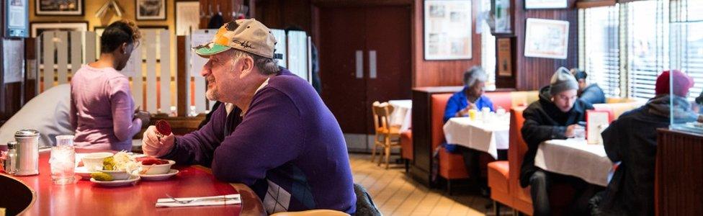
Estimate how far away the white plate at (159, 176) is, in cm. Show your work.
Edges: (141, 179), (180, 172)
True span ≈ 14.4 cm
Span in the image = sqrt((180 - 141)^2 + (179 - 172)^2) = 40 px
Focal length ≈ 950 px
Depth = focal length * true span / span in the image = 950 * 14.4 / 40 = 342.0 cm
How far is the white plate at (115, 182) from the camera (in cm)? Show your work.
Edges: (90, 181), (141, 179)
True span ≈ 17.8 cm
Span in the image = sqrt((141 - 90)^2 + (181 - 179)^2) = 51 px
Depth = focal length * true span / span in the image = 950 * 17.8 / 51 = 331.6 cm
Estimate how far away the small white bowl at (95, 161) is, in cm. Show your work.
Edges: (82, 157), (113, 155)
True span ≈ 11.5 cm
Span in the image = sqrt((113 - 82)^2 + (157 - 155)^2) = 31 px
Depth = focal length * true span / span in the image = 950 * 11.5 / 31 = 352.4 cm
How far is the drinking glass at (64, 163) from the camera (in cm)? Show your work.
Edges: (62, 134), (61, 185)
True span ≈ 18.2 cm
Span in the image = sqrt((62 - 61)^2 + (185 - 134)^2) = 51 px
Depth = focal length * true span / span in the image = 950 * 18.2 / 51 = 339.0 cm
